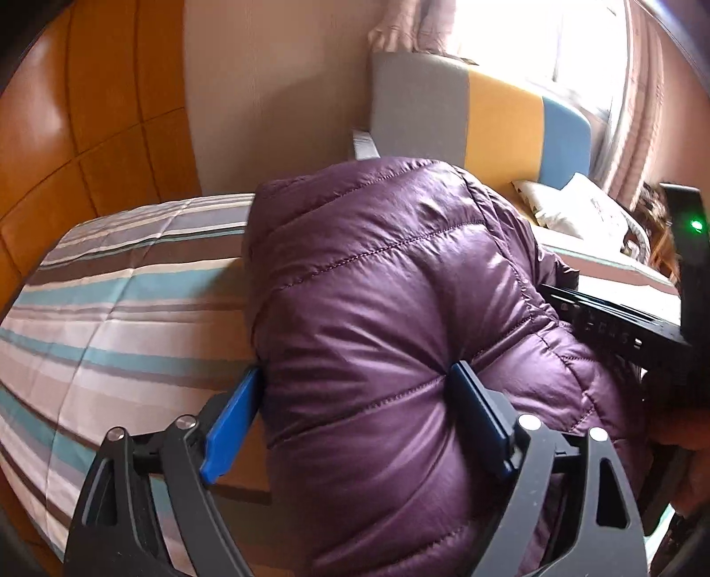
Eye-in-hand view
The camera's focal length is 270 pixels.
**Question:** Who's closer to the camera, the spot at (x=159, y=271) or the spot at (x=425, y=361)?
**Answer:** spot at (x=425, y=361)

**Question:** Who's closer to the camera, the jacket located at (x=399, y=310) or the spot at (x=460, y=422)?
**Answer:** spot at (x=460, y=422)

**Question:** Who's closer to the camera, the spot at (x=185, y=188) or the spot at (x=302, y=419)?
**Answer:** spot at (x=302, y=419)

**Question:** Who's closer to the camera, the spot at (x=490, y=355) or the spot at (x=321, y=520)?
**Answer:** spot at (x=321, y=520)

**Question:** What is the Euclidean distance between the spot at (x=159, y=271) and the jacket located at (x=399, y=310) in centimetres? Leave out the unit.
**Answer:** 28.4

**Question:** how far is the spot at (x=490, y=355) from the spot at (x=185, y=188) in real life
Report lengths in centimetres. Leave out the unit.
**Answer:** 140.6

